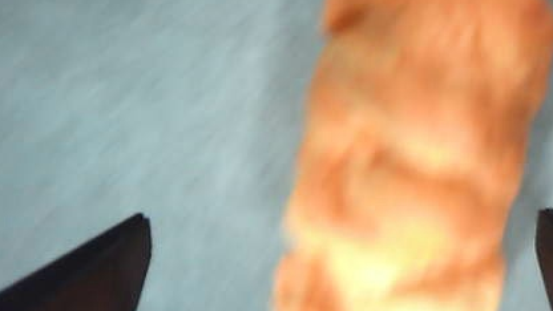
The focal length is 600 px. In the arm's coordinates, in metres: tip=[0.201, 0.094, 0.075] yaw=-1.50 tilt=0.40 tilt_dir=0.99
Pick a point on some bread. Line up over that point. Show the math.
Bread: at (412, 170)
Where the gripper would land: (358, 219)
Error right in the picture ≈ 0.011 m
Error up in the picture ≈ 0.011 m
Picture right, in the arm's axes = (cos(yaw), sin(yaw)) = (cos(-1.50), sin(-1.50)) = (0.071, -0.997)
Picture up, in the arm's axes = (-sin(yaw), cos(yaw)) = (0.997, 0.071)
Move = error right * picture right + error up * picture up = 0.011 * (0.071, -0.997) + 0.011 * (0.997, 0.071) = (0.012, -0.010) m
Goal = tip + move = (0.201, 0.094) + (0.012, -0.010) = (0.213, 0.084) m
Length of the move = sqrt(0.012^2 + (-0.010)^2) = 0.016 m
Already lined up (within 0.02 m)? 0.016 < 0.02, so yes
